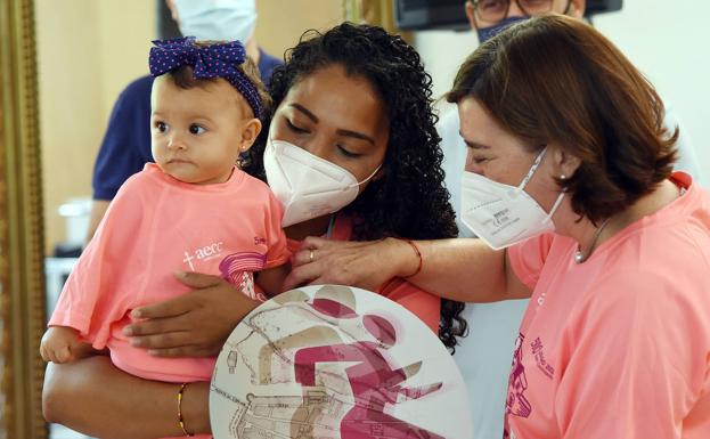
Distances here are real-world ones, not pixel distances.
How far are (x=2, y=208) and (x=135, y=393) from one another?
4.68ft

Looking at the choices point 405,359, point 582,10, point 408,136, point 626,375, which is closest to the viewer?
point 626,375

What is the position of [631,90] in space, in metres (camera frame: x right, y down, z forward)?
(0.37, -0.17, 1.20)

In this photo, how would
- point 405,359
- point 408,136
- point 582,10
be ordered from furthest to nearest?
point 582,10, point 408,136, point 405,359

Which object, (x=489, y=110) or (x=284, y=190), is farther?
(x=284, y=190)

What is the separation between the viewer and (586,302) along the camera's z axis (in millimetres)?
1176

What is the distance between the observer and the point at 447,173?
2.20 metres

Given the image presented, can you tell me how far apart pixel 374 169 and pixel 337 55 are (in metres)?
0.21

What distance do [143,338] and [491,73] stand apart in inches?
25.6

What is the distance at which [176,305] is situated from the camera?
1.37 meters

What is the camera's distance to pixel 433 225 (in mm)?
1667

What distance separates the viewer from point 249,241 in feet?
4.73

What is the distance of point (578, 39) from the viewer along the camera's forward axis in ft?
4.04

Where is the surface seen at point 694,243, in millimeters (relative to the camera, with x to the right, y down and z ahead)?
(442, 31, 1173)

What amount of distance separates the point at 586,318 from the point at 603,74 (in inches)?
12.8

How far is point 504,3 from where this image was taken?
2.46m

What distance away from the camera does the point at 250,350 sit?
1318 millimetres

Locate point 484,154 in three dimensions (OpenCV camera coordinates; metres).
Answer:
(0.19, -0.09, 1.30)

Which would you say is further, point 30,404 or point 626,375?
point 30,404

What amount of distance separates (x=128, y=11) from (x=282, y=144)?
1244mm

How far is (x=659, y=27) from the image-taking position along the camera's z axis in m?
2.91

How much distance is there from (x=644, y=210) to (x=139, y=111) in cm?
162

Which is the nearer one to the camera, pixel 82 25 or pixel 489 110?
pixel 489 110
